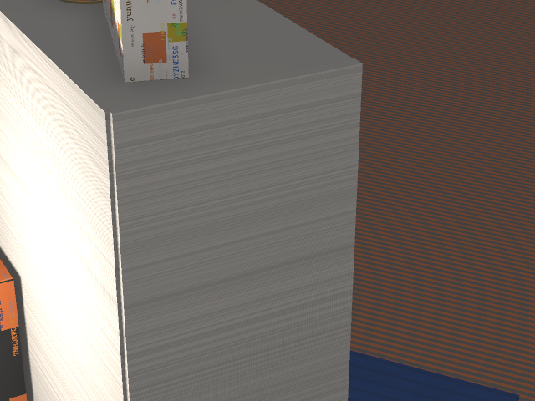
Between the surface at (x=94, y=262) and the surface at (x=282, y=114), how far is it in centimeters? Just the number.
21.4
How far from the surface at (x=68, y=114) is the surface at (x=94, y=319) in centimeters? Just the number.
19.7
Estimate, in the real 3D scene, the distance from the surface at (x=127, y=353) to the surface at (x=117, y=134). Measure in centimeters. Just the number.
21.1
Work out how far the surface at (x=117, y=134) is from the camera's viewpoint. Measure in centimeters. Just the number.
96.2
How far is the surface at (x=127, y=353) from me, looking through this camera in centimeters? Just the number.
105.9
Checking: how far is the surface at (x=282, y=114) from my camera right now in centimeters? Just the number.
103.1
